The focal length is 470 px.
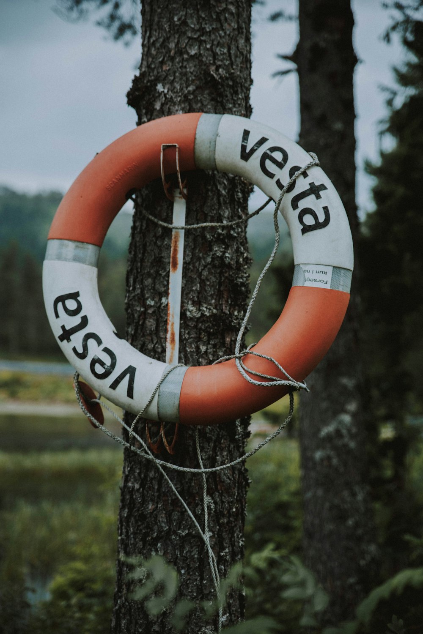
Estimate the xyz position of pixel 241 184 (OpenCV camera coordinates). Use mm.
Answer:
(100, -442, 1571)

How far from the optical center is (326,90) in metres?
2.83

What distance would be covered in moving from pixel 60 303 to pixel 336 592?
2226 mm

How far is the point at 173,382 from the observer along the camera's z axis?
1325mm

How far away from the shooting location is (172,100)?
5.00 feet

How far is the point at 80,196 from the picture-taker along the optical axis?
1.46 m

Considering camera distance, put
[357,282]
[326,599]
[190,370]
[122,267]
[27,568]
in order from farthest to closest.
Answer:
[122,267] → [27,568] → [357,282] → [190,370] → [326,599]

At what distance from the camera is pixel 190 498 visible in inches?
56.6

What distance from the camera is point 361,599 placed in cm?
253

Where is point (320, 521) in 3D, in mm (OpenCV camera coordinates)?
(623, 1173, 2688)

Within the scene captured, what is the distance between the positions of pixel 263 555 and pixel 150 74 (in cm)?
175

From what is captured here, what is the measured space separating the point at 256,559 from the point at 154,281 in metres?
1.19

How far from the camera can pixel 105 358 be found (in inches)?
53.9

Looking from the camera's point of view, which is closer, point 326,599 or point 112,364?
point 326,599

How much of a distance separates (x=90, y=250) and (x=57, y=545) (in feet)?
11.0

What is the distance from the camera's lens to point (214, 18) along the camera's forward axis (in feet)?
4.99

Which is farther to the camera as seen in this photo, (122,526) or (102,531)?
(102,531)

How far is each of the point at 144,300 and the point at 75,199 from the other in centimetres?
38

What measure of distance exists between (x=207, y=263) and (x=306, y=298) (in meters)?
0.34

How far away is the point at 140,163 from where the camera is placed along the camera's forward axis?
144 centimetres

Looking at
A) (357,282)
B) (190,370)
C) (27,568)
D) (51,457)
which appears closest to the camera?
(190,370)

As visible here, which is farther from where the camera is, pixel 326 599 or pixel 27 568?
pixel 27 568

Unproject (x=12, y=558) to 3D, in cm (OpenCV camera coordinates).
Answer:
(-149, 181, 352)
